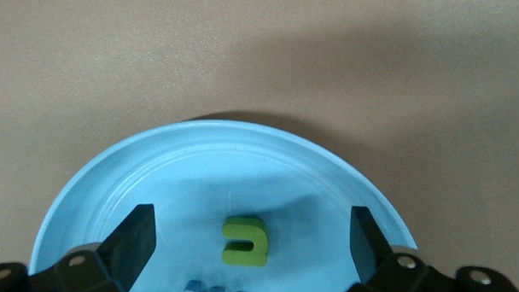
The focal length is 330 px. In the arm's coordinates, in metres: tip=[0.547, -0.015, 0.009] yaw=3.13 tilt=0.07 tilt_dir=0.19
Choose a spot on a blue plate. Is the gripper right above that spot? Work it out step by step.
Blue plate: pixel (205, 172)
Where the gripper would land: (254, 217)
Offset right in the picture ≈ -0.026 m
Offset up in the picture ≈ 0.023 m
Picture right, in the arm's axes = (cos(yaw), sin(yaw)) = (cos(3.13), sin(3.13)) = (-1.000, 0.012)
Picture up, in the arm's axes = (-sin(yaw), cos(yaw)) = (-0.012, -1.000)
Move = offset right × picture right + offset up × picture up = -0.026 × (-1.000, 0.012) + 0.023 × (-0.012, -1.000) = (0.026, -0.023) m
Target = tip + move = (0.547, -0.015) + (0.026, -0.023) = (0.573, -0.038) m
Length of the move = √(0.026² + (-0.023)²) = 0.035 m
Lined up (within 0.02 m)? 0.035 ≥ 0.02, so no
